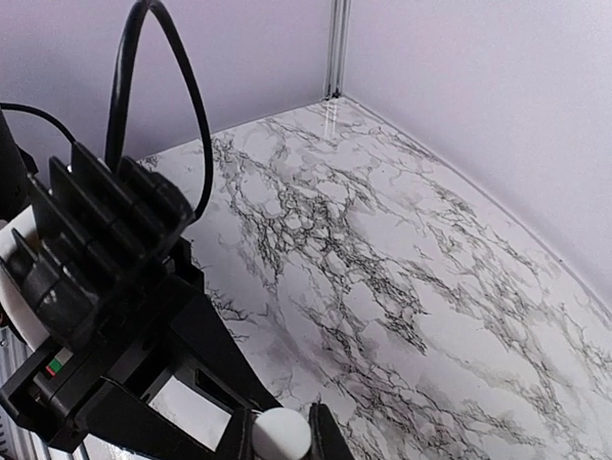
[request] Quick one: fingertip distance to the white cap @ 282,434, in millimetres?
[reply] Close to 16mm.
